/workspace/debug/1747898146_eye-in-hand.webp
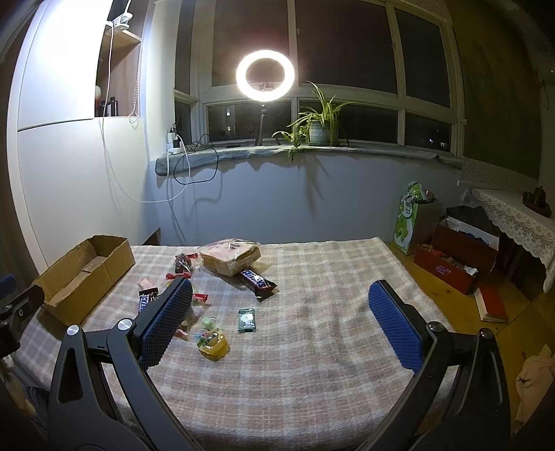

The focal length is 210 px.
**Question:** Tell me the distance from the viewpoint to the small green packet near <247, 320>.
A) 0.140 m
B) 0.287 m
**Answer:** B

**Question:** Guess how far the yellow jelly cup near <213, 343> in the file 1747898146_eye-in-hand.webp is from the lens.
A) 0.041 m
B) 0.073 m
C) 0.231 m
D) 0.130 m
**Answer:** C

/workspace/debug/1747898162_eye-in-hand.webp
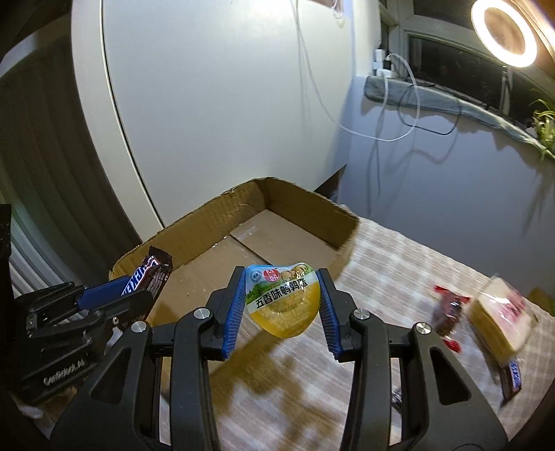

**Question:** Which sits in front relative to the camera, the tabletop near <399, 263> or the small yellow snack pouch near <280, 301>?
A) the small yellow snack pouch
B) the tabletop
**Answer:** A

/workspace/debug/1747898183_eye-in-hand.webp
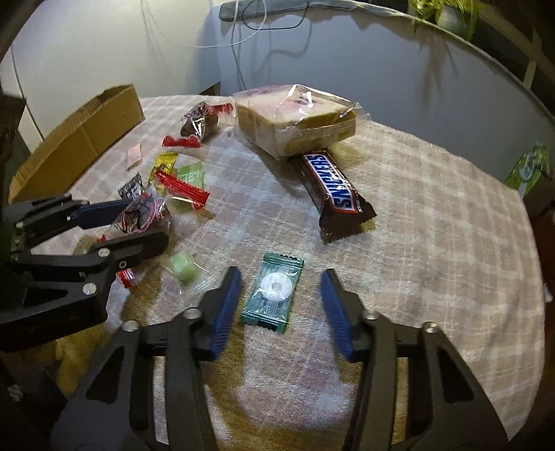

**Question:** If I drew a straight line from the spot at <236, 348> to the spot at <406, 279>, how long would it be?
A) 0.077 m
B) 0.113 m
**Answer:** B

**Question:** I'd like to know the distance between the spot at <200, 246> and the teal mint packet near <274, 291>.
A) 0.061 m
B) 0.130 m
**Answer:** A

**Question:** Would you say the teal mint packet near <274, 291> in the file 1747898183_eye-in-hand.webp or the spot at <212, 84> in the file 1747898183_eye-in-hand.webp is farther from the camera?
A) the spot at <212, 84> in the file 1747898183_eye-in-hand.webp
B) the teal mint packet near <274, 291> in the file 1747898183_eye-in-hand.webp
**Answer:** A

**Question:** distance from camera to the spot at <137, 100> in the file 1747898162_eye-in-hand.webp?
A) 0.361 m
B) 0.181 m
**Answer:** B

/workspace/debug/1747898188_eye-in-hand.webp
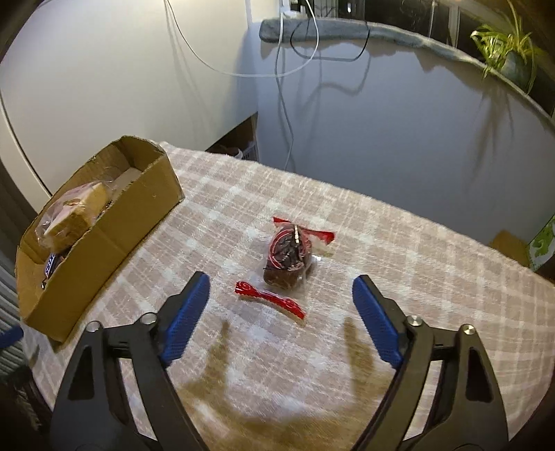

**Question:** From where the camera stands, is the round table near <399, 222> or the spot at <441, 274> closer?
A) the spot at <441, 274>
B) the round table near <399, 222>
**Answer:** A

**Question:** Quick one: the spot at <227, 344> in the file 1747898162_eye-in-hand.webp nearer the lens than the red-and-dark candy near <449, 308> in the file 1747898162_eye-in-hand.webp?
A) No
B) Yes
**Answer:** B

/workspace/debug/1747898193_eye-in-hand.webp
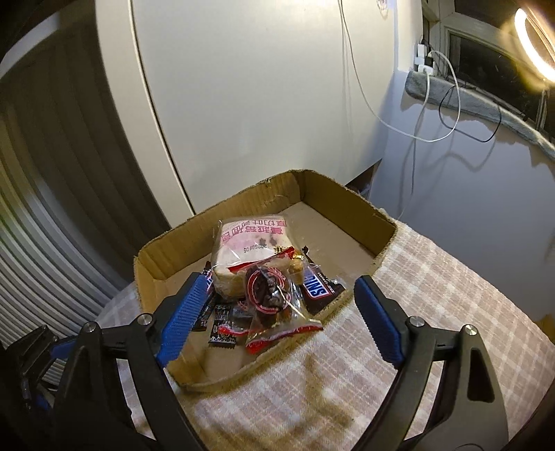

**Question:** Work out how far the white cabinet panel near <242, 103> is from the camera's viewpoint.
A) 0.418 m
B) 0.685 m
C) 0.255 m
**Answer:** C

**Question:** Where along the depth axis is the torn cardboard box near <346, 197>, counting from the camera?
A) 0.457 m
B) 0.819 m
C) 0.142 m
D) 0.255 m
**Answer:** D

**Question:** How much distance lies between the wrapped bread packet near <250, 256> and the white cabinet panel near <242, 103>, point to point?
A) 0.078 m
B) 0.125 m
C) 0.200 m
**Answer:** C

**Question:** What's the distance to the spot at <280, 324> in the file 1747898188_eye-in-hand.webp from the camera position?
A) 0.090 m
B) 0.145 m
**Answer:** B

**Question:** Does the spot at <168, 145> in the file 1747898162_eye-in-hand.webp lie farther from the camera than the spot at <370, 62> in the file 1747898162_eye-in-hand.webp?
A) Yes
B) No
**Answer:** B

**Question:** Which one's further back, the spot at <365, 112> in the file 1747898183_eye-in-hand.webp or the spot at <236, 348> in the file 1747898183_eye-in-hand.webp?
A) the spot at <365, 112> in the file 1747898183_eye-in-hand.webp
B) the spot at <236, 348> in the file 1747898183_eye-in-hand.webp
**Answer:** A

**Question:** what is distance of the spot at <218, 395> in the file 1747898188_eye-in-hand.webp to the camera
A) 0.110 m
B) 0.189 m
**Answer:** A

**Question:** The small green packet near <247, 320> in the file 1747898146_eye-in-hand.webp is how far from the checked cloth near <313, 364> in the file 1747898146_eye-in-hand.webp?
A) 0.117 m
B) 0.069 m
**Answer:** A

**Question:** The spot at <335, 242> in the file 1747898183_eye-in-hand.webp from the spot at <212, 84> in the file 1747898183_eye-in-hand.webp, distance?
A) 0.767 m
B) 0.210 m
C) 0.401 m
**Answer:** A

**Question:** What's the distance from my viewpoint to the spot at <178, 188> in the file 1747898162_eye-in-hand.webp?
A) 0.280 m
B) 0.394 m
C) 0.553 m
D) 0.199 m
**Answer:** A

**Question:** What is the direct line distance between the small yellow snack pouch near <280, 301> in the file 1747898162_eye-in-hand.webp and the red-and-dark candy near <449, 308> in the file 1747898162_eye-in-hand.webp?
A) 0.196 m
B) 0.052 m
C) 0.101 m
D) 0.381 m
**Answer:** A

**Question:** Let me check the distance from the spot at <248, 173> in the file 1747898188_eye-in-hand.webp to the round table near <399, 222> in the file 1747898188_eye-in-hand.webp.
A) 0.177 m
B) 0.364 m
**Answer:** A

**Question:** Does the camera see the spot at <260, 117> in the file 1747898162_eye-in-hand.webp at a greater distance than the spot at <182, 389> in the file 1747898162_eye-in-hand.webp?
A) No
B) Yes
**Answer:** B

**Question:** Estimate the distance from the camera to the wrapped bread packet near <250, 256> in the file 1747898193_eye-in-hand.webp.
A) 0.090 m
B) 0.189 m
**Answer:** B

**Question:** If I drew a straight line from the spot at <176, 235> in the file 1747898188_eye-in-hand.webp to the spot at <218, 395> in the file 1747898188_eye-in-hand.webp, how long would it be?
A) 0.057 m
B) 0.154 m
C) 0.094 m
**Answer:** B

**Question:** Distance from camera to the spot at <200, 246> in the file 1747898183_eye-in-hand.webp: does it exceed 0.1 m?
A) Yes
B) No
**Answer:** A

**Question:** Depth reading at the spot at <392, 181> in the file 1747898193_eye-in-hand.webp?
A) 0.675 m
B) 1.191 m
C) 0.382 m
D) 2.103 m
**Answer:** A

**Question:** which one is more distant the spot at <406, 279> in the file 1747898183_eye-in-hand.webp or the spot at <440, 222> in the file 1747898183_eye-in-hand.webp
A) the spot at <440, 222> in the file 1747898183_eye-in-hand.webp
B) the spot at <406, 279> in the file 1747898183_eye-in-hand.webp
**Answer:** A

